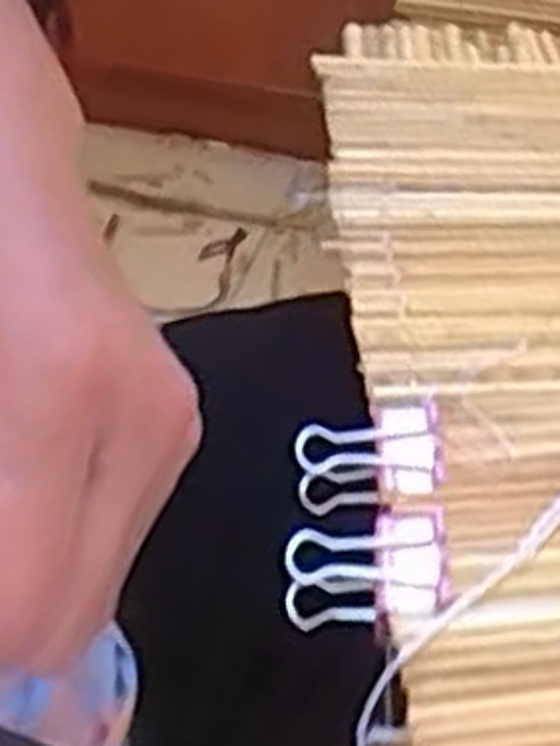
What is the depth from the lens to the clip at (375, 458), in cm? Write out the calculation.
Edges: (295, 463), (439, 439)
Real span parallel to the image plane ≈ 3.6 cm
Span in the image = sqrt((439 - 295)^2 + (463 - 439)^2) = 146 px
Focal length ≈ 1290 px
Distance = focal length * real span / span in the image = 1290 * 3.6 / 146 = 31.8 cm
